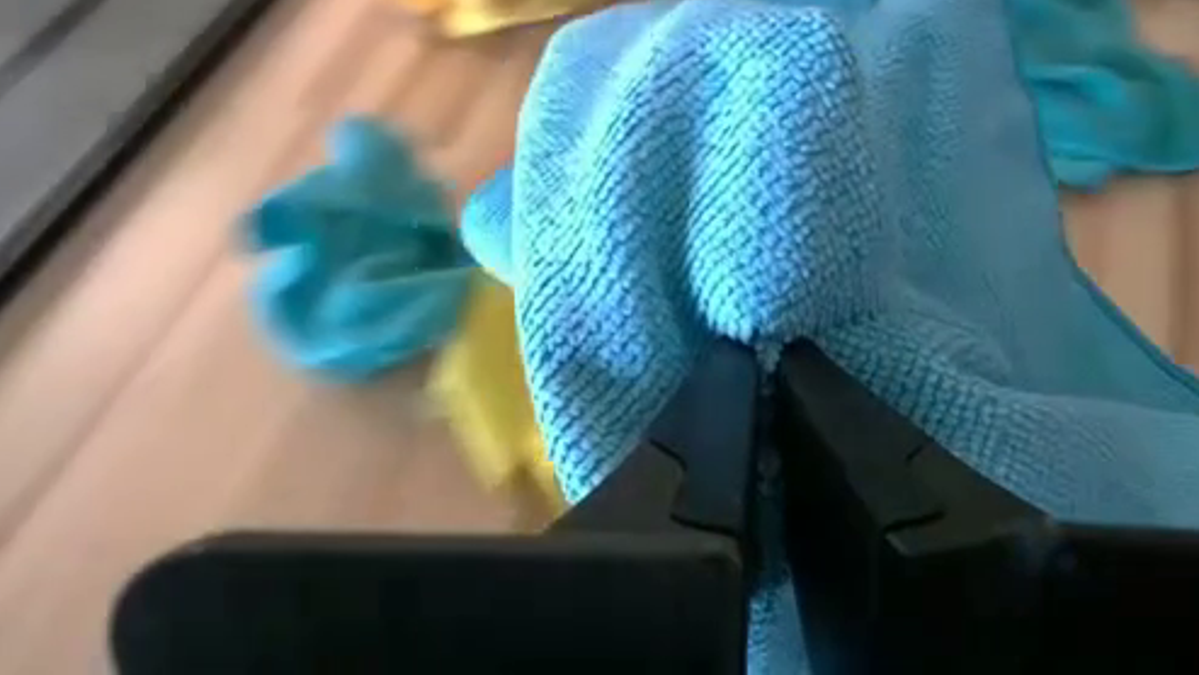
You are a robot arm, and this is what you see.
Determine whether the teal towel seen at (367, 265) is narrower than 200 mm. Yes.
Ranking the limp blue towel seen at (777, 185) and the teal towel seen at (367, 265) by distance from the camera, which comes out farther? The teal towel.
If you stretched a string from the limp blue towel seen at (777, 185) straight to the teal towel seen at (367, 265), how long would it be? (Unit: mm) About 329 mm.
